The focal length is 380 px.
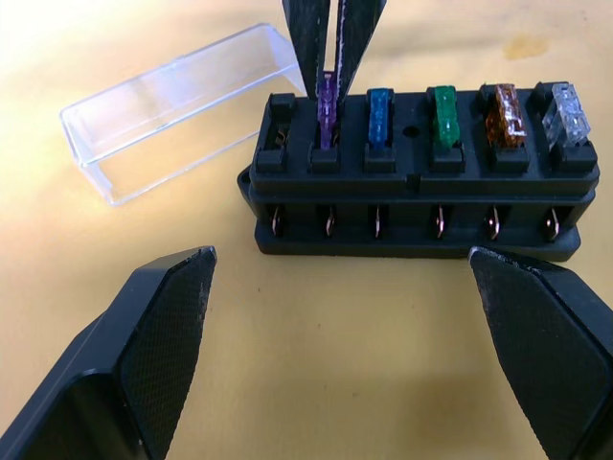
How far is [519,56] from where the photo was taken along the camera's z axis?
0.16 metres

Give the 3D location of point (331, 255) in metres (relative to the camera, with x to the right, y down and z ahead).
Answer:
(0.009, 0.009, 0.120)

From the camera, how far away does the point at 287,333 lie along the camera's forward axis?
0.11 m

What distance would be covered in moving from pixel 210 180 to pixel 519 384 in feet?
0.39

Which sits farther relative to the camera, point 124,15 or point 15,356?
point 124,15

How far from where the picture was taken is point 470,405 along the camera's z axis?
8.8 cm

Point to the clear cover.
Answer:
(177, 109)

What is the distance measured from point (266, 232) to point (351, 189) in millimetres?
32

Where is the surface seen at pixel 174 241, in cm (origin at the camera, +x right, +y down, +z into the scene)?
(-4.6, 0.5, 13.2)

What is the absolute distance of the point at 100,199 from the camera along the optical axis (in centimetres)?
14.8

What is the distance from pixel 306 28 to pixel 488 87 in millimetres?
55

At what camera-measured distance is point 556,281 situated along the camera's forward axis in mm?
69

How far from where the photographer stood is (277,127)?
0.388ft

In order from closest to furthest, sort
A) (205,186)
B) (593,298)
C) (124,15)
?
(593,298) → (205,186) → (124,15)

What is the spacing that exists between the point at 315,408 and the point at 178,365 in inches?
1.61

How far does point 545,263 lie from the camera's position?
0.08 meters

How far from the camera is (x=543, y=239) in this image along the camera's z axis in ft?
0.35

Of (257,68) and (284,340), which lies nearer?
(284,340)
